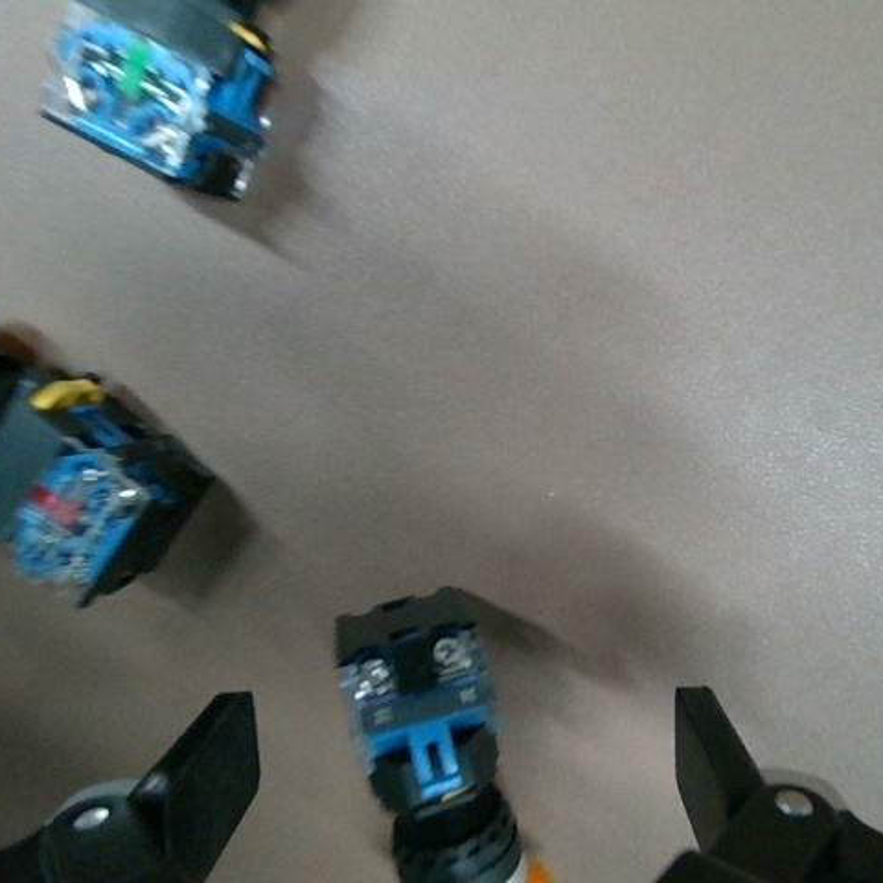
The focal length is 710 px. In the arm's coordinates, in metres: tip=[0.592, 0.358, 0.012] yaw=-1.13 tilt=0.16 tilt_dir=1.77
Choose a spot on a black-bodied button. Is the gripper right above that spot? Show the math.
Black-bodied button: pixel (420, 709)
Spot straight below the gripper: (467, 703)
Offset right in the picture ~ -0.005 m
Offset up in the picture ~ 0.008 m
Picture right, in the arm's axes = (cos(yaw), sin(yaw)) = (cos(-1.13), sin(-1.13)) = (0.427, -0.904)
Picture up, in the arm's axes = (-sin(yaw), cos(yaw)) = (0.904, 0.427)
Move = offset right * picture right + offset up * picture up = -0.005 * (0.427, -0.904) + 0.008 * (0.904, 0.427) = (0.005, 0.008) m
New position = tip + move = (0.592, 0.358) + (0.005, 0.008) = (0.597, 0.366) m
Length of the move = sqrt(0.005**2 + 0.008**2) = 0.009 m
Lined up (within 0.02 m)? 0.009 < 0.02, so yes
